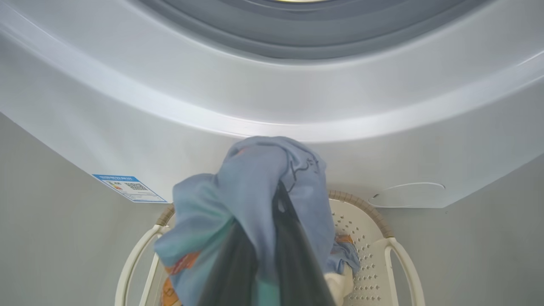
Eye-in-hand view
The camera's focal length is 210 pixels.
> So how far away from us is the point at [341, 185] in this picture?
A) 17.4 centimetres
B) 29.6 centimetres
B) 29.6 centimetres
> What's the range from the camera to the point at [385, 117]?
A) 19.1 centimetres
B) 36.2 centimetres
A) 19.1 centimetres
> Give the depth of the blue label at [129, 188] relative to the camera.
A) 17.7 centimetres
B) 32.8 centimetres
B) 32.8 centimetres
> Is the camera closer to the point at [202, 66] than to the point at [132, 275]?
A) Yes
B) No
A) Yes
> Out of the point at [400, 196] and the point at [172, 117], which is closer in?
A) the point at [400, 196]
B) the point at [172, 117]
B) the point at [172, 117]
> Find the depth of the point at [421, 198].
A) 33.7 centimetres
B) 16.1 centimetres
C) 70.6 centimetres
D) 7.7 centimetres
A) 33.7 centimetres
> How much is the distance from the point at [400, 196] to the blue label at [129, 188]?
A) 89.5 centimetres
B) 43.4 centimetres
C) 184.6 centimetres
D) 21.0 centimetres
B) 43.4 centimetres
